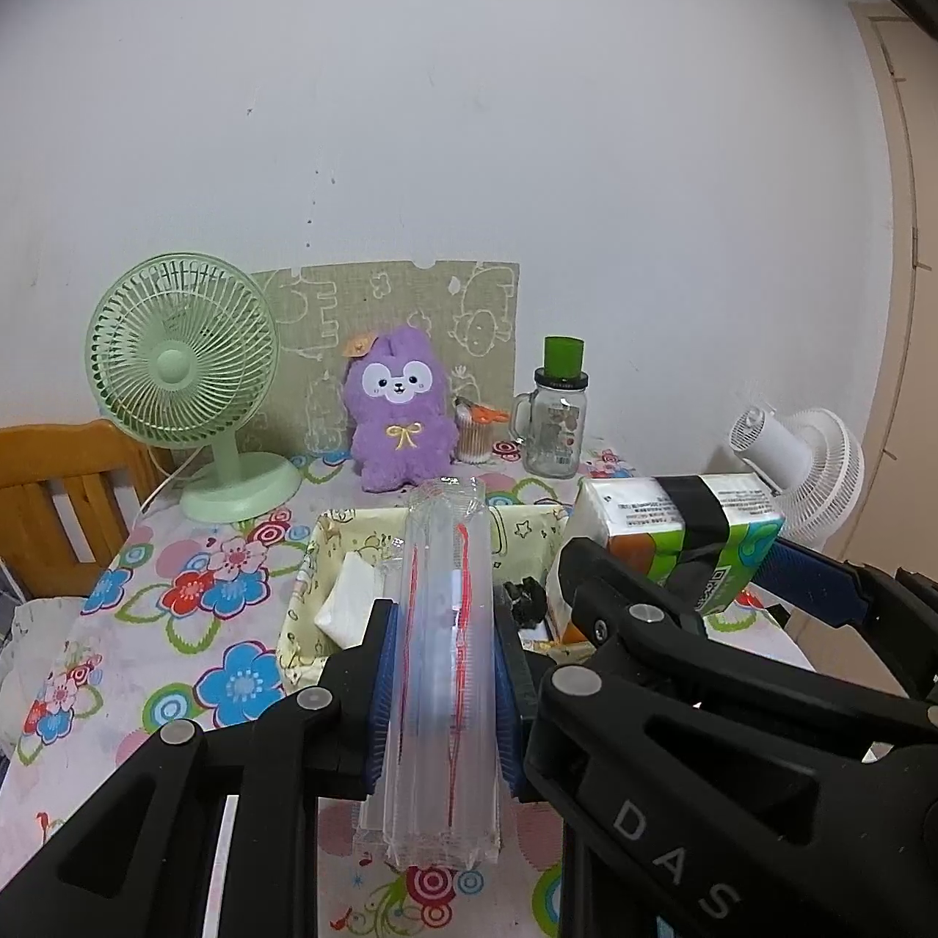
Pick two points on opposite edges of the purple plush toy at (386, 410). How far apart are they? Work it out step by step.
True size ≈ 12.3 cm
Edge pixels: (353, 417), (445, 398)
Size in pixels = √((445 - 353)² + (417 - 398)²) = 94 px
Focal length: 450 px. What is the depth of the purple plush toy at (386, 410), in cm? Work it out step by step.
Depth = focal length × true size / size in pixels = 450 × 12.3 / 94 = 58.9 cm
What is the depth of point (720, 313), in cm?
66.2
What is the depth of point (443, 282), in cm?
59.3
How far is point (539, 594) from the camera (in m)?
0.336
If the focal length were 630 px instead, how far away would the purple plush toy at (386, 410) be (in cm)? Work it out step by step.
Depth = focal length × true size / size in pixels = 630 × 12.3 / 94 = 82.4 cm
